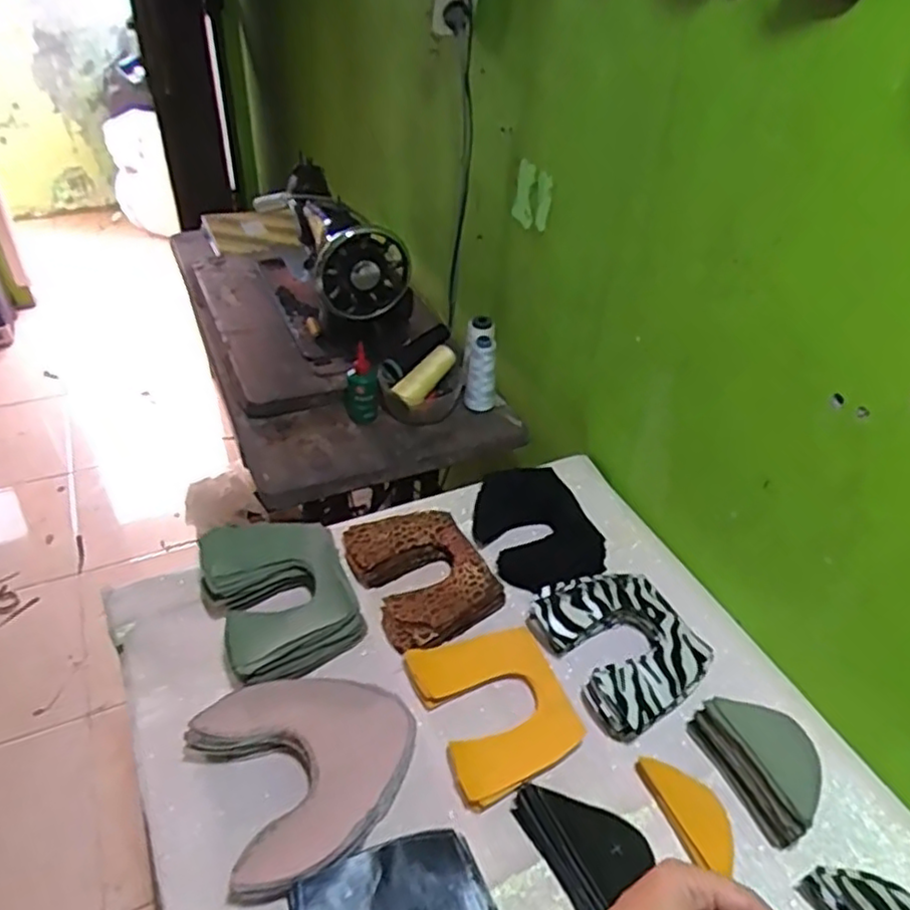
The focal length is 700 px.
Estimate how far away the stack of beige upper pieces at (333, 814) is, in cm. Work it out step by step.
Endpoints: (185, 740), (415, 740)
Real span ≈ 19.6 cm
Apparent span = 415 − 185 = 230 px
Distance = focal length × real span / apparent span = 700 × 19.6 / 230 = 59.7 cm
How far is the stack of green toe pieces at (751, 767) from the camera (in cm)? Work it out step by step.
Endpoints: (705, 700), (804, 834)
Real span ≈ 14.3 cm
Apparent span = √((804 − 705)² + (834 − 700)²) = 167 px
Distance = focal length × real span / apparent span = 700 × 14.3 / 167 = 59.9 cm
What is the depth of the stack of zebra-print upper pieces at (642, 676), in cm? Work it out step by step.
Endpoints: (550, 585), (653, 725)
Real span ≈ 17.2 cm
Apparent span = √((653 − 550)² + (725 − 585)²) = 174 px
Distance = focal length × real span / apparent span = 700 × 17.2 / 174 = 69.2 cm
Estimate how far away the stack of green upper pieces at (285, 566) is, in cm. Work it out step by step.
Endpoints: (203, 600), (358, 600)
Real span ≈ 15.8 cm
Apparent span = 358 − 203 = 155 px
Distance = focal length × real span / apparent span = 700 × 15.8 / 155 = 71.4 cm
